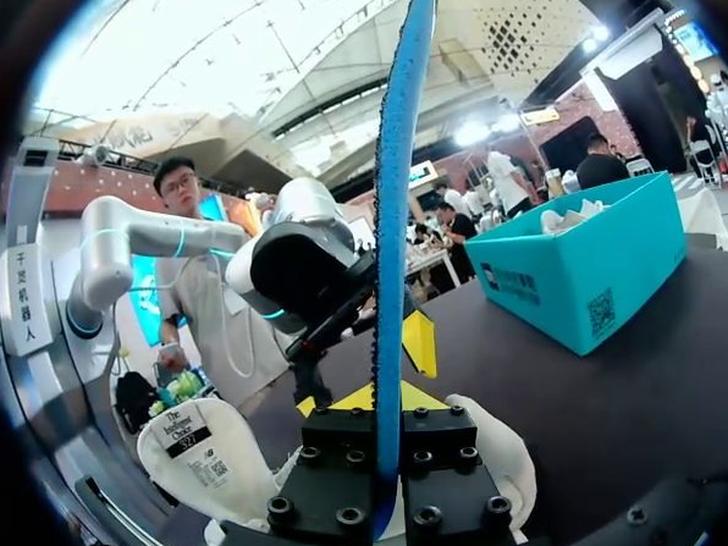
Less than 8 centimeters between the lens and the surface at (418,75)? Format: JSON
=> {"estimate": true}
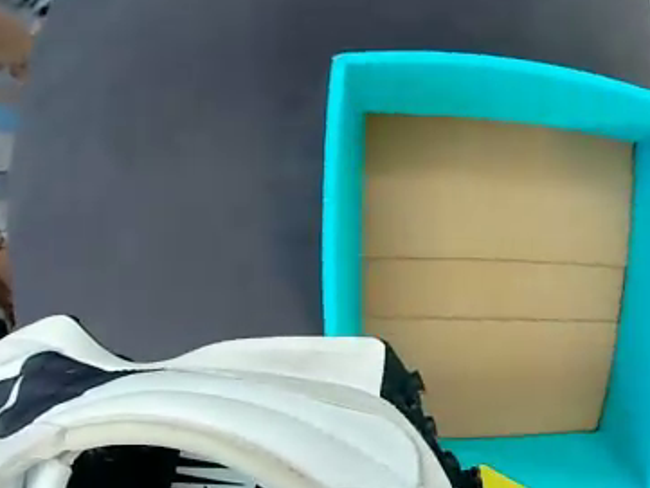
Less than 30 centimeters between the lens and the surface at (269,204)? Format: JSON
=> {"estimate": false}
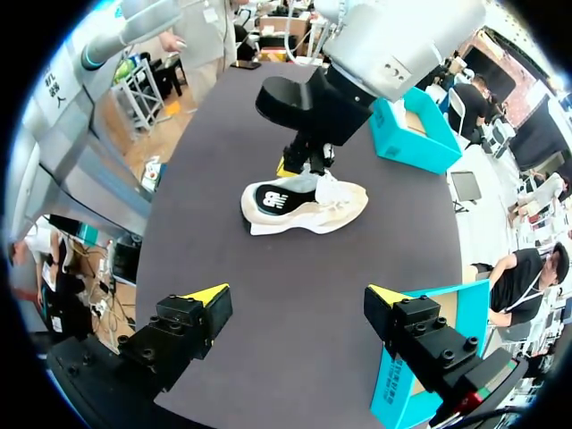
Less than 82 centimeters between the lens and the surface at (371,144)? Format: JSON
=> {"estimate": true}
